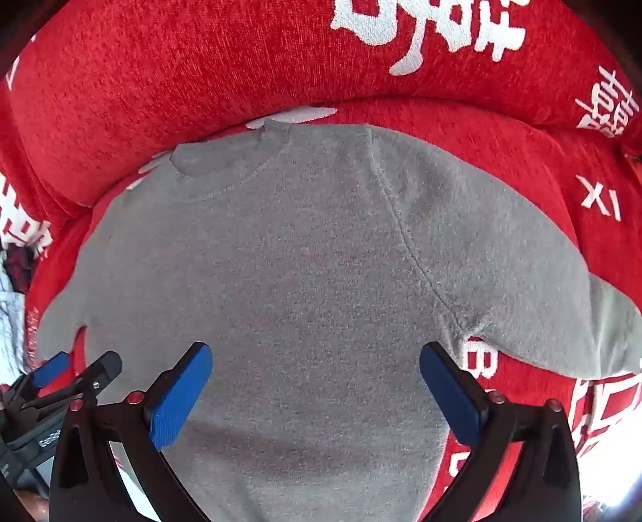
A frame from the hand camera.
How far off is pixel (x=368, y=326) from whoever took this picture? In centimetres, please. It's 18.0 centimetres away.
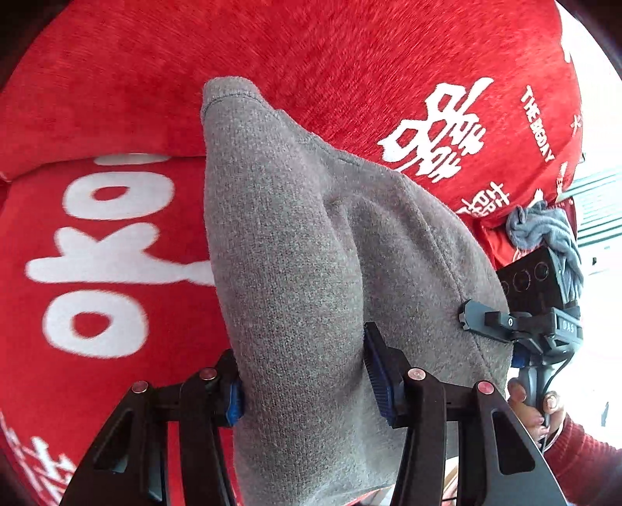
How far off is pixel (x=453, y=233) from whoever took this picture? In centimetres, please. It's 17.3 centimetres away.
